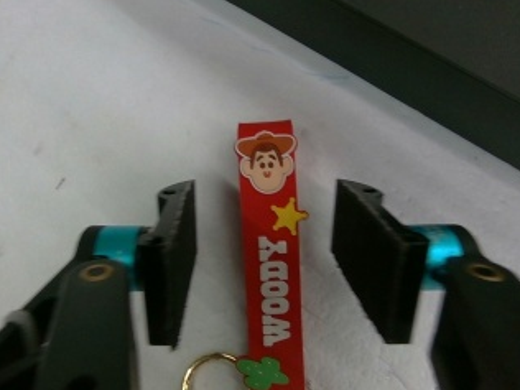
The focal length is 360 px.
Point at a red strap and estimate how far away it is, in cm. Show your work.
Location: (265, 143)
Endpoints: (244, 258), (298, 256)
Size in pixels = √((298 - 244)² + (258 - 256)²) = 54 px
Real size ≈ 1.5 cm
Depth = focal length × real size / size in pixels = 360 × 1.5 / 54 = 10.0 cm
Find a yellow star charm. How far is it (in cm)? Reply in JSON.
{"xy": [290, 216], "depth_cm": 10.1}
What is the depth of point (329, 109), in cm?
11.7
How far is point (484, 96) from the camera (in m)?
0.09
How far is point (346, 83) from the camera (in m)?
0.12
